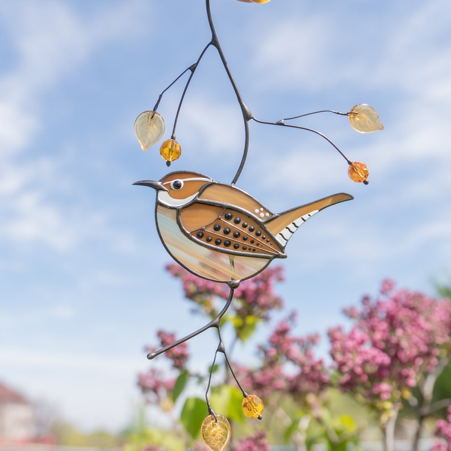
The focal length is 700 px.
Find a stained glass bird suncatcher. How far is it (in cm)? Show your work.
Pixel: (223, 226)
Edges: (157, 216), (349, 199)
Size in pixels = √((349 − 157)² + (216 − 199)²) = 193 px
Real size ≈ 11.8 cm
Depth = focal length × real size / size in pixels = 700 × 11.8 / 193 = 42.8 cm
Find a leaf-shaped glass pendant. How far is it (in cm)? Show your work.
Pixel: (149, 129)
Edges: (145, 150), (152, 111)
Size in pixels = √((152 − 145)² + (150 − 111)²) = 40 px
Real size ≈ 2.5 cm
Depth = focal length × real size / size in pixels = 700 × 2.5 / 40 = 43.8 cm
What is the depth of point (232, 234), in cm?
42.6
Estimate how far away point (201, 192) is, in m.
0.42
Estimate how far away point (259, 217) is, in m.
0.43
